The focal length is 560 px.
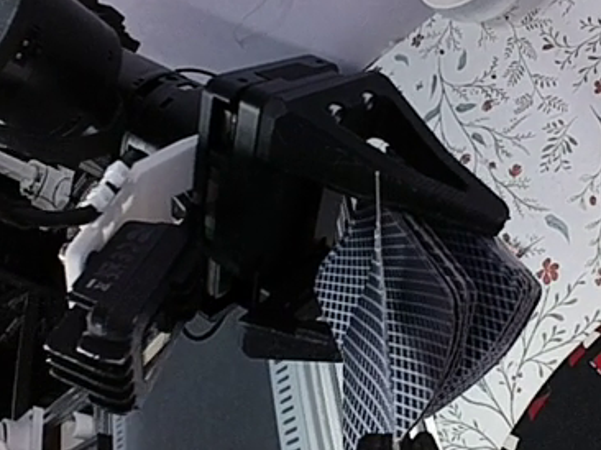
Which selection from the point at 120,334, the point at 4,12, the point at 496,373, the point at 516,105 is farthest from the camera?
the point at 516,105

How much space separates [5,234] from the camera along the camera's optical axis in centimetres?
356.9

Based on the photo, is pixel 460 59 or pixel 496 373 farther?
pixel 460 59

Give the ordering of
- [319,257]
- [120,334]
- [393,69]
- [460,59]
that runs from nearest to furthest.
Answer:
[120,334], [319,257], [460,59], [393,69]

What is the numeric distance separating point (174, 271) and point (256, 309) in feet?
0.230

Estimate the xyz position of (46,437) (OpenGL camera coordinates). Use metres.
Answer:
(-0.494, -0.409, -0.958)

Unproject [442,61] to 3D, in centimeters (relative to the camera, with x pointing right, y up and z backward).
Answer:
(14.8, 17.2, -56.0)

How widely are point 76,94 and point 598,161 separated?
36.7cm

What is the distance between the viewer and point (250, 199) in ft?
0.617

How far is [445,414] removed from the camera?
414mm

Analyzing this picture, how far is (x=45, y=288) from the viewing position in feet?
11.605

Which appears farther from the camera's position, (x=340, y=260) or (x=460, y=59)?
(x=460, y=59)

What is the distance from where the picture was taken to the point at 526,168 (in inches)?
17.22

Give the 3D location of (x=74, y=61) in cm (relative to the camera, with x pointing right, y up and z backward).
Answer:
(-8.5, 5.8, -19.2)

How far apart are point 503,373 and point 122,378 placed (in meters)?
0.330

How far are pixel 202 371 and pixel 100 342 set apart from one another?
0.571 metres

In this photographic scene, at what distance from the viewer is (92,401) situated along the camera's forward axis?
139 mm

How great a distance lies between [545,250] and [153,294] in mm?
341

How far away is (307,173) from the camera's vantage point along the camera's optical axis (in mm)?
170

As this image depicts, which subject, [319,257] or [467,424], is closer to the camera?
[319,257]

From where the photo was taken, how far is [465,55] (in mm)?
538

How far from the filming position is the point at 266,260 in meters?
0.215

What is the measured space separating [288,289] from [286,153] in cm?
7.6
